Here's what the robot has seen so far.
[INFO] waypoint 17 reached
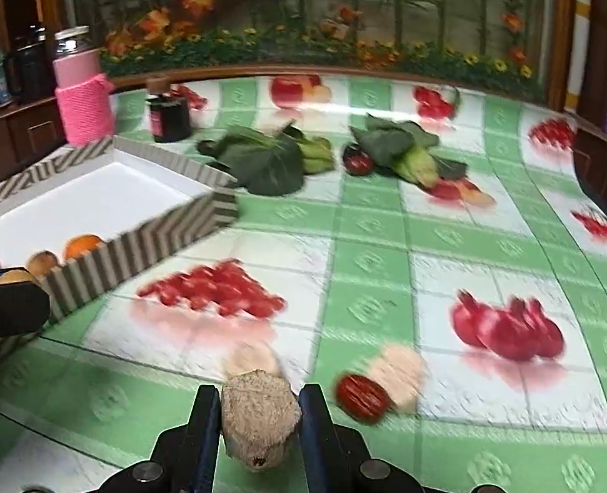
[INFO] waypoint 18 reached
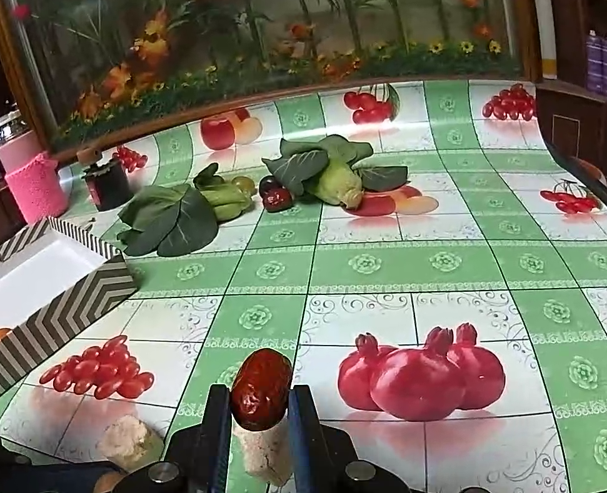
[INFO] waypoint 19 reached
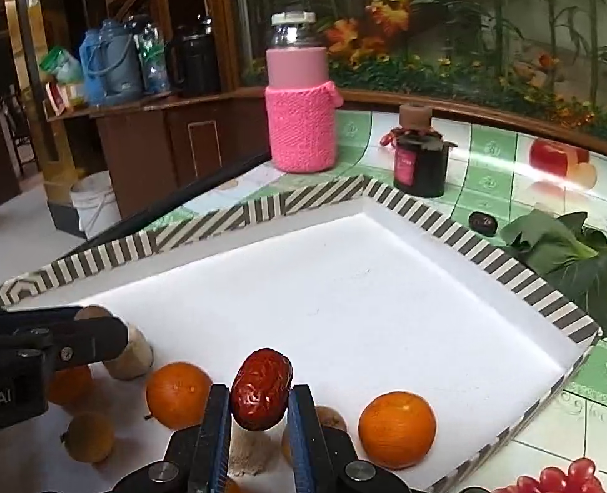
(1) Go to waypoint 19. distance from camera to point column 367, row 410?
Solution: 14.3 centimetres.
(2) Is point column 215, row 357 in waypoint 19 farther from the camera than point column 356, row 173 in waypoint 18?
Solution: No.
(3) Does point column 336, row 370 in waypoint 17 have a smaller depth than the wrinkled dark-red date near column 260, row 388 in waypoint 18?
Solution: No.
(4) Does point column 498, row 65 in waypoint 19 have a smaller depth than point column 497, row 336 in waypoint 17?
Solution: No.
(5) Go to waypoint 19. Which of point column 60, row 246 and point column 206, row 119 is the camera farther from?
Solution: Point column 60, row 246.
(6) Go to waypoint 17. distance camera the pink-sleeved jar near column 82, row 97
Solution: 45.5 centimetres.
